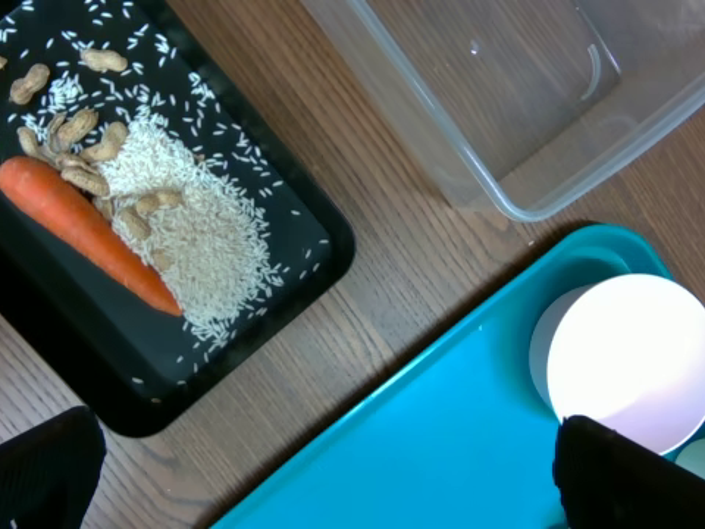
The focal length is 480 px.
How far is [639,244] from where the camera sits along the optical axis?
345mm

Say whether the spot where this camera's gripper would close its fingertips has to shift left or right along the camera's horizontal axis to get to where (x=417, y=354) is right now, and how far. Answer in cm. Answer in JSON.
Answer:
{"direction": "right", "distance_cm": 5.1}

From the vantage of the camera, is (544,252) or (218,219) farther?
(544,252)

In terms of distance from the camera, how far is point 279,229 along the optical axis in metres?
0.316

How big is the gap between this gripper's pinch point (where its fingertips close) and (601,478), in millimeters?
49

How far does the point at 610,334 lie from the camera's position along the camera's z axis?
1.113ft

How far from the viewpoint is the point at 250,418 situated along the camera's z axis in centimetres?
32.3

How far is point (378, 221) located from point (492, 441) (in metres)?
0.178

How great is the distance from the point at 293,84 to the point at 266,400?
0.214 meters

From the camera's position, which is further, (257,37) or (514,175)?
(514,175)

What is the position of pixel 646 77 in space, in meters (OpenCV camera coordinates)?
(0.197, -0.125, 0.326)

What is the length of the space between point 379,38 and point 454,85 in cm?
12.2

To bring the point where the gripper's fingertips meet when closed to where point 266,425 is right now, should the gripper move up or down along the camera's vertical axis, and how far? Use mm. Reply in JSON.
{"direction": "down", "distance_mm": 77}

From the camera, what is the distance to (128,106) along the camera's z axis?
0.977 feet

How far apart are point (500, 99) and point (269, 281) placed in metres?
0.204

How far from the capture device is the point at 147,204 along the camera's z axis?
0.289m

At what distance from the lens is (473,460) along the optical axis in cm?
34.3

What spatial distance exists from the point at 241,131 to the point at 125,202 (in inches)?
3.39

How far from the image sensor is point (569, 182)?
254 mm

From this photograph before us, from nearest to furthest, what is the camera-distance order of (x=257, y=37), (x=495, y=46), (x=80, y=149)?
(x=80, y=149) < (x=257, y=37) < (x=495, y=46)

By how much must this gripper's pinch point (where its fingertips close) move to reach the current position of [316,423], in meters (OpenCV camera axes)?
(-0.020, 0.077, 0.235)

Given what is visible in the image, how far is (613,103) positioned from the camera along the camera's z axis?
339mm

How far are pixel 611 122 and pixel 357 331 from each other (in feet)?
0.718

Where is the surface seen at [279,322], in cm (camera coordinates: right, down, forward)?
(-4.8, 3.8, 31.4)

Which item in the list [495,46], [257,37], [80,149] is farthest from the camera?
[495,46]

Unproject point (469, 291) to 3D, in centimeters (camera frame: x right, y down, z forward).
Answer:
(8.2, 1.9, 34.2)
